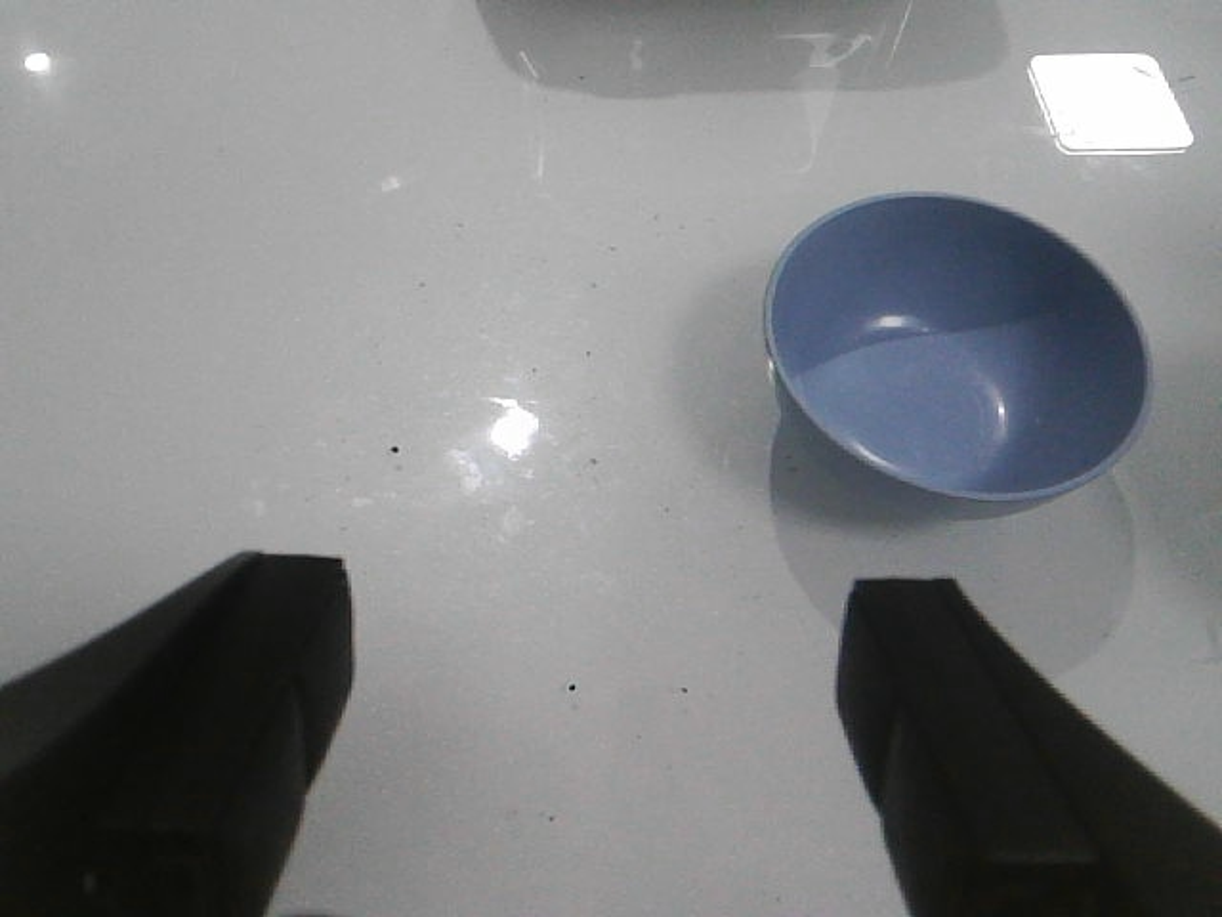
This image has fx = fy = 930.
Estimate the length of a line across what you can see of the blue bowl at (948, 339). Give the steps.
Physical size ≈ 13.2 cm
Edges: (771, 277), (1143, 417)
Size in the image = √((1143 − 771)² + (417 − 277)²) = 397 px
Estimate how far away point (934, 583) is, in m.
0.106
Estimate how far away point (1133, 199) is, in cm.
44.8
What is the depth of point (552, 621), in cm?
33.1
